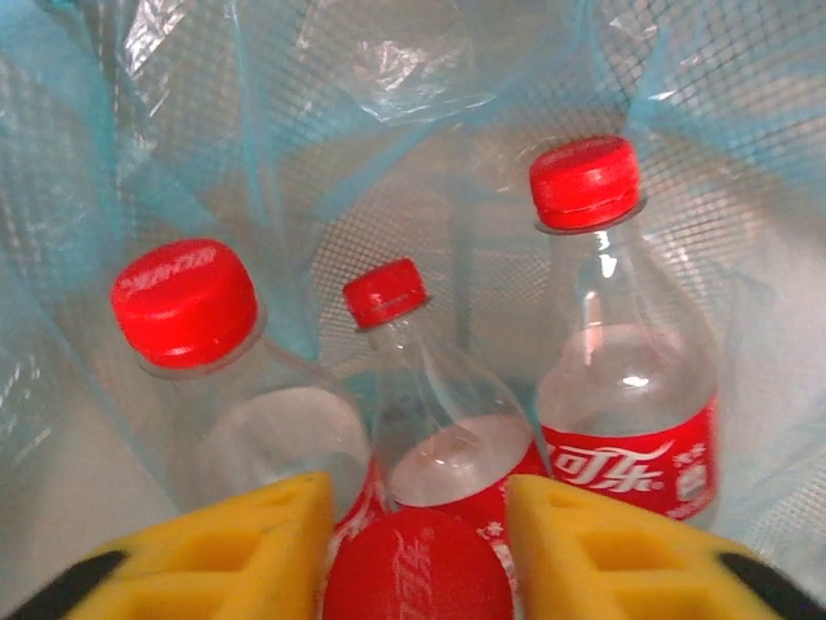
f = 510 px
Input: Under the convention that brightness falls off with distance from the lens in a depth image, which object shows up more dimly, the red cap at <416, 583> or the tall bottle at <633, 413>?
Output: the tall bottle
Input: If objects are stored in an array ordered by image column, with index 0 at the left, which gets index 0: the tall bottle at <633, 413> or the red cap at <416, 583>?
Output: the red cap
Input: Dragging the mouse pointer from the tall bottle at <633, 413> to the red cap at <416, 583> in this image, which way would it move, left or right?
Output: left
